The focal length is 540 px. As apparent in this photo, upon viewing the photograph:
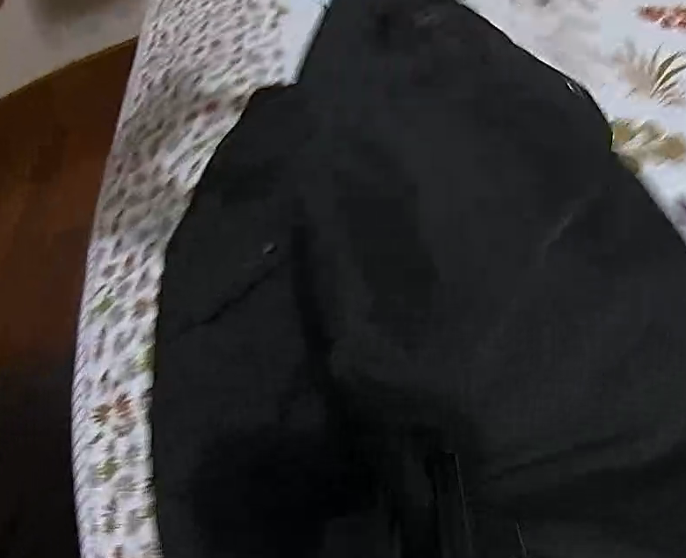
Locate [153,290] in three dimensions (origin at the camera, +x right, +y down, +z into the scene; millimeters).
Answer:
(-111, 5, 303)

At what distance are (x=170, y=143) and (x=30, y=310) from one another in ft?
2.983

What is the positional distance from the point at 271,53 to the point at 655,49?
0.333 metres

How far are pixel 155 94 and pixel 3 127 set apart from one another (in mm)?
1254

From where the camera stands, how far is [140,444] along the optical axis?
0.254 m

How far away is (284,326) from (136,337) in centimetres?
9.8

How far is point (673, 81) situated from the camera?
370 millimetres

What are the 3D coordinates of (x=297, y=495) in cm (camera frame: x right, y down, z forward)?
(-2.0, 8.6, 20.5)

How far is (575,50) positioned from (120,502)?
0.452 m

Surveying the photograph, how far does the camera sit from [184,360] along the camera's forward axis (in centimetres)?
25.5

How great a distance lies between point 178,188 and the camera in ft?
1.124

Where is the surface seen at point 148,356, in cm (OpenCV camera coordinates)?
(-10.7, 4.0, 28.0)

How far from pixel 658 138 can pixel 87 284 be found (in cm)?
40.1

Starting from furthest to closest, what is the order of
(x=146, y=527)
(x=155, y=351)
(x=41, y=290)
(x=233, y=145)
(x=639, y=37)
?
1. (x=41, y=290)
2. (x=639, y=37)
3. (x=233, y=145)
4. (x=155, y=351)
5. (x=146, y=527)

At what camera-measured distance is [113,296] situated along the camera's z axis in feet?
1.019

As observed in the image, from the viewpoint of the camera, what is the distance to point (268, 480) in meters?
0.212

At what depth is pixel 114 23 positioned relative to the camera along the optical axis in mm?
1153

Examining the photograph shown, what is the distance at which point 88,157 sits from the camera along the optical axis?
4.262ft

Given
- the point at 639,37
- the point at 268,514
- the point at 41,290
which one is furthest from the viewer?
the point at 41,290

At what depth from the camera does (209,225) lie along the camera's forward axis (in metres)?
0.295

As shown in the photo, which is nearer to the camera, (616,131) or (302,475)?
(302,475)

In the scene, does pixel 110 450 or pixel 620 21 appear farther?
pixel 620 21

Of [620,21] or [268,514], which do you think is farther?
[620,21]
